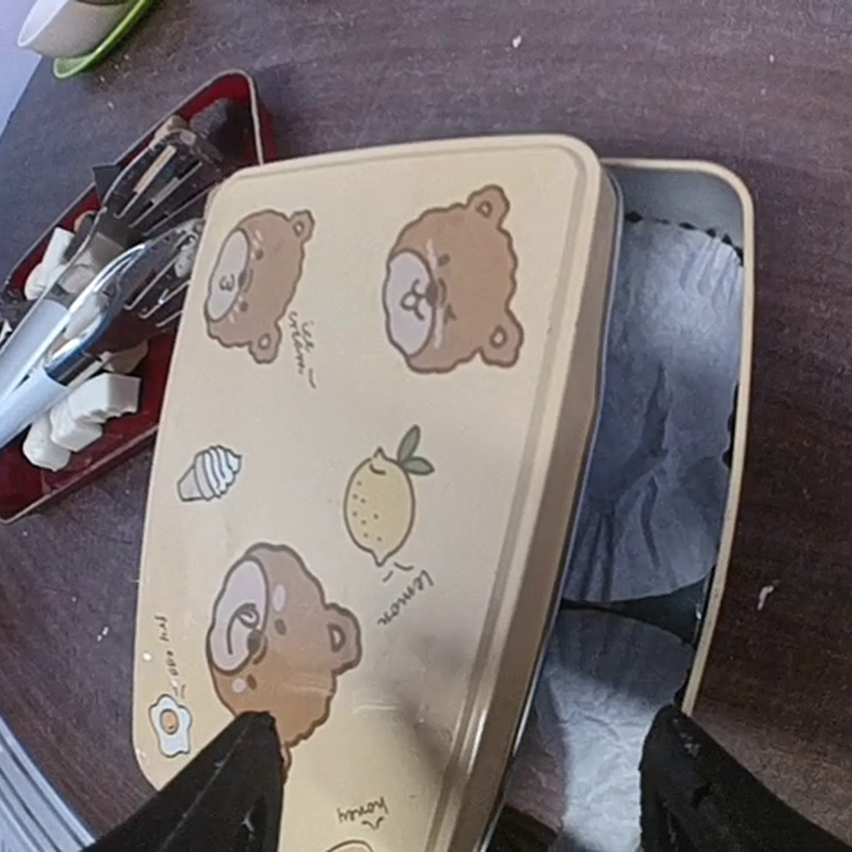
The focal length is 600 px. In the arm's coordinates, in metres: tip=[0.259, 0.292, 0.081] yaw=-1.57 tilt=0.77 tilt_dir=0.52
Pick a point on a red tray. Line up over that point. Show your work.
Red tray: pixel (23, 487)
Where the gripper would land: (486, 727)
Offset right in the image ≈ -0.302 m
Offset up in the image ≈ 0.065 m
Image right, in the arm's axes = (cos(yaw), sin(yaw)) = (cos(-1.57), sin(-1.57)) = (0.001, -1.000)
Image up, in the arm's axes = (-sin(yaw), cos(yaw)) = (1.000, 0.001)
Move = offset right × image right + offset up × image up = -0.302 × (0.001, -1.000) + 0.065 × (1.000, 0.001) = (0.065, 0.302) m
New position = tip + move = (0.259, 0.292) + (0.065, 0.302) = (0.324, 0.594) m
Distance to move = √(0.065² + 0.302²) = 0.309 m
Already lined up (within 0.02 m)? 0.309 ≥ 0.02, so no
